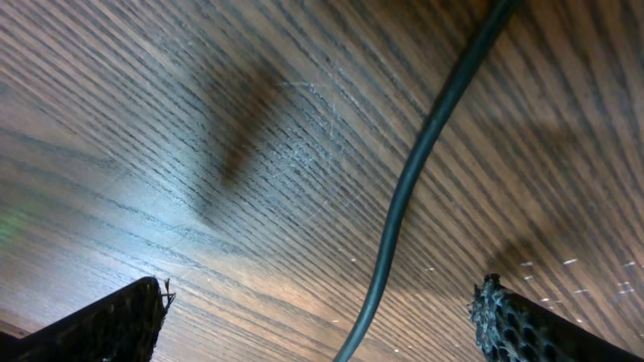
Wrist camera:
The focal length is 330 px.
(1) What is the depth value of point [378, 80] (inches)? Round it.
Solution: 3 in
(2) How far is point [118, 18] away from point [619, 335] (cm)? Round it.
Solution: 17 cm
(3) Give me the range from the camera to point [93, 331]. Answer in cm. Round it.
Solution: 7 cm
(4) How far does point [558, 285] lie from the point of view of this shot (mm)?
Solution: 99 mm
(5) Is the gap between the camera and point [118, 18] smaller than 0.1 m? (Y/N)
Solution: Y
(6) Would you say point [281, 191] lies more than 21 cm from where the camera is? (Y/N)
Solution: N
